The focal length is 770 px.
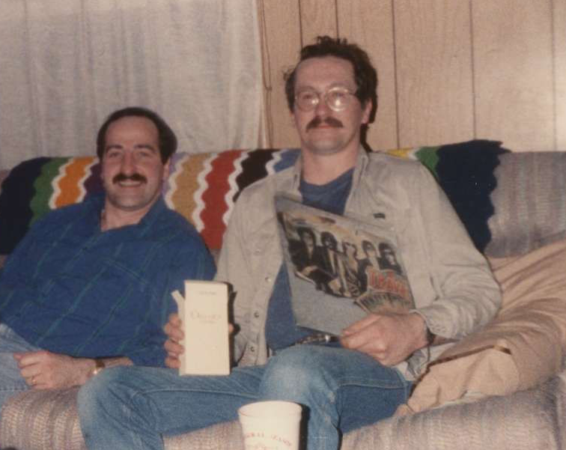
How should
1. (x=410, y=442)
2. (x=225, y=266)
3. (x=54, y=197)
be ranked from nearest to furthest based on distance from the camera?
1. (x=410, y=442)
2. (x=225, y=266)
3. (x=54, y=197)

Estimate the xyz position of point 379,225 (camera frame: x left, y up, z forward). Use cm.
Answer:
(-20, 0, 164)

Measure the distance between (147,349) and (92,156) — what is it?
42.7 inches

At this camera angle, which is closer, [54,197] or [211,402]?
[211,402]

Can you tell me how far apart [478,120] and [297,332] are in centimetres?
109

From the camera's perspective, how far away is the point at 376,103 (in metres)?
2.57

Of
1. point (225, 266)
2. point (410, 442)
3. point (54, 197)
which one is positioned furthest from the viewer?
point (54, 197)

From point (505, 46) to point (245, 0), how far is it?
0.87 m

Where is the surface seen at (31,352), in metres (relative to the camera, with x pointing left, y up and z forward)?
(0.59, -0.30, 1.83)

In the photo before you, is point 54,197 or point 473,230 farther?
point 54,197

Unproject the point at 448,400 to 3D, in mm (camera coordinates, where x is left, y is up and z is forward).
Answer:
(-330, -349, 1528)

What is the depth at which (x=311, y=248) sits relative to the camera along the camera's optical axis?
1.67 m

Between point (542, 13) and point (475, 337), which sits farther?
point (542, 13)

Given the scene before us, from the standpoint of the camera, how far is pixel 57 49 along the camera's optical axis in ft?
9.09

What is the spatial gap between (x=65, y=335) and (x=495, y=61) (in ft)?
5.03

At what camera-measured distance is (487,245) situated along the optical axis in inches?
78.9

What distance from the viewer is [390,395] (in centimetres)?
158

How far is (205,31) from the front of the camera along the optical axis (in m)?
2.64

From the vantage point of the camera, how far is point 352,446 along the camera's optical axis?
155 cm

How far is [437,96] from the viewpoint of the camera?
8.21ft

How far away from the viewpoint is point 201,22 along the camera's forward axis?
8.65 feet

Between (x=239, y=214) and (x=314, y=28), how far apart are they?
0.93m

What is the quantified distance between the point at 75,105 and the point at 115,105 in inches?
6.1
